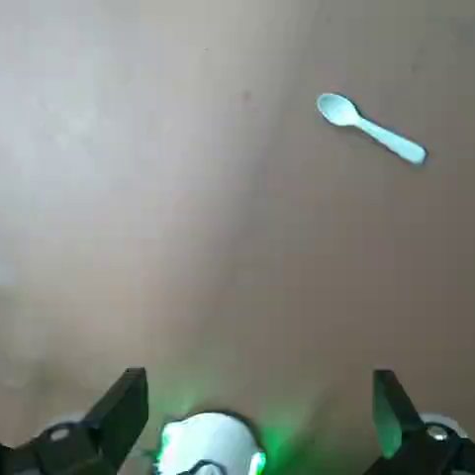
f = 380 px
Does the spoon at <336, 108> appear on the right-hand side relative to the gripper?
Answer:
yes
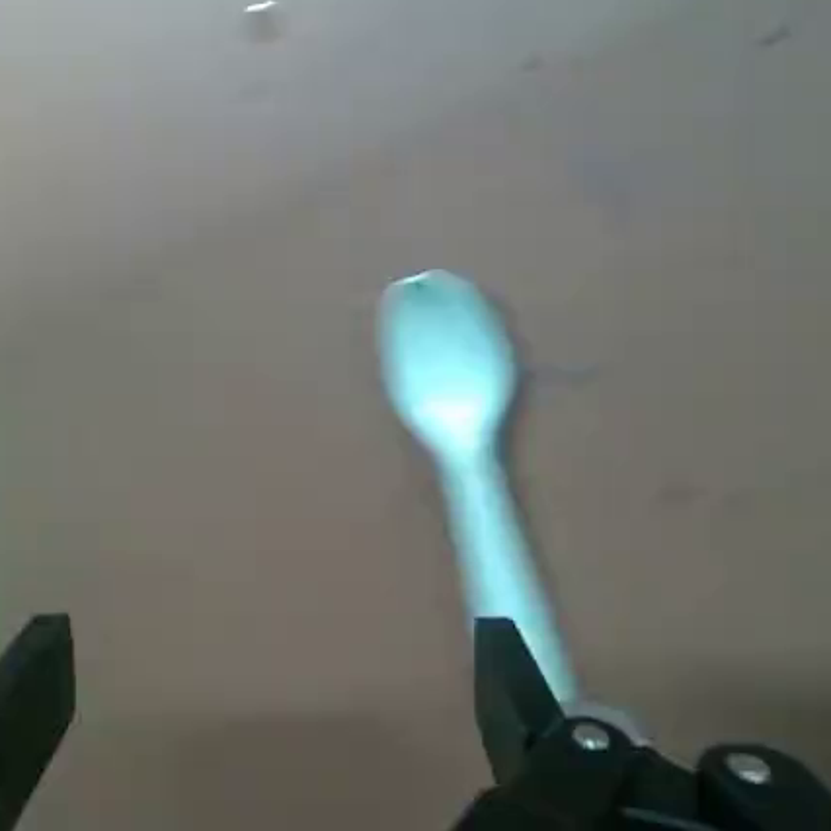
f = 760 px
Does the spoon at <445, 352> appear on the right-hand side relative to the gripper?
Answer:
yes
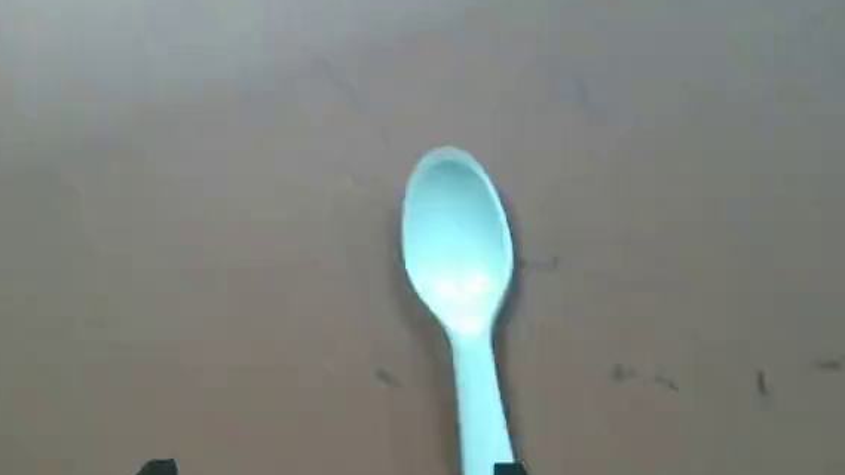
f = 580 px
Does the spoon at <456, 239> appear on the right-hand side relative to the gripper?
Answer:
yes
